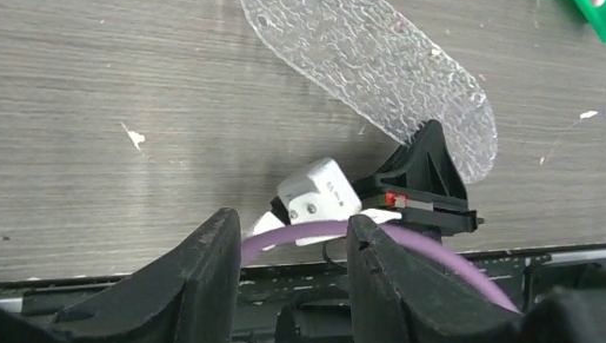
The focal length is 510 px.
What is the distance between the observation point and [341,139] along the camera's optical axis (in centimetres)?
43.9

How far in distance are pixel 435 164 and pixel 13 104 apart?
308 millimetres

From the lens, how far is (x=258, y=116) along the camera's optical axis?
1.327 ft

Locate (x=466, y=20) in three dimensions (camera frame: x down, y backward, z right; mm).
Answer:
(-146, -489, 158)

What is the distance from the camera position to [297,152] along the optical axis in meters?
0.42

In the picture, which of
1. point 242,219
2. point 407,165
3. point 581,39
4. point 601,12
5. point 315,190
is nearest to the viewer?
point 315,190

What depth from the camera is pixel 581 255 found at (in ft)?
1.95

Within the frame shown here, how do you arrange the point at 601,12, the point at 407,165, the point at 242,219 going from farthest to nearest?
the point at 601,12, the point at 242,219, the point at 407,165

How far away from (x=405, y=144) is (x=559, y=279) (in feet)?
0.95

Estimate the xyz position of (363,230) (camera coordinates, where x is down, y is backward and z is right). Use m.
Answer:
(0.015, -0.128, 0.015)

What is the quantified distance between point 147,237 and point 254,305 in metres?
0.10

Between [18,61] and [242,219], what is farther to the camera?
[242,219]

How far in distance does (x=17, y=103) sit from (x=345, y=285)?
0.968 feet

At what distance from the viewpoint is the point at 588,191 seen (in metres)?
0.59

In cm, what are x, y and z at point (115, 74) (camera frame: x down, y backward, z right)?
(-6.8, -35.4, -13.1)

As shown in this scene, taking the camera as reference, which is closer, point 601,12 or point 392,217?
point 392,217

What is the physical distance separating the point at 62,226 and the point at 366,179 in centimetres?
21.2

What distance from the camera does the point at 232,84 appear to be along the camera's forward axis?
1.287ft

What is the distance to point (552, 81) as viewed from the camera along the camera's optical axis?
0.55m

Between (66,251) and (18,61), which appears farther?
(66,251)

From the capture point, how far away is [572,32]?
55.8 cm

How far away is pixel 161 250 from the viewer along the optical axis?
14.96 inches

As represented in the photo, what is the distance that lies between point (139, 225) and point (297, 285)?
142 mm
